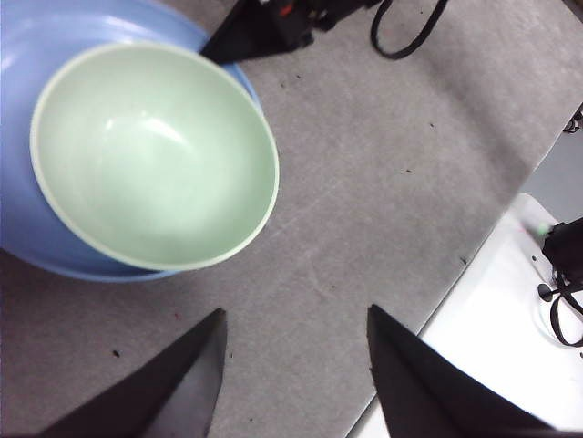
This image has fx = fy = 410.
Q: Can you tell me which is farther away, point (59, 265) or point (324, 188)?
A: Point (324, 188).
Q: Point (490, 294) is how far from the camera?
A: 40.5 cm.
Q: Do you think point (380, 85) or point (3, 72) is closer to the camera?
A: Point (3, 72).
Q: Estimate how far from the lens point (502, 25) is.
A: 62.6 cm.
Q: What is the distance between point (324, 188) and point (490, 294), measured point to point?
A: 19.4 cm.
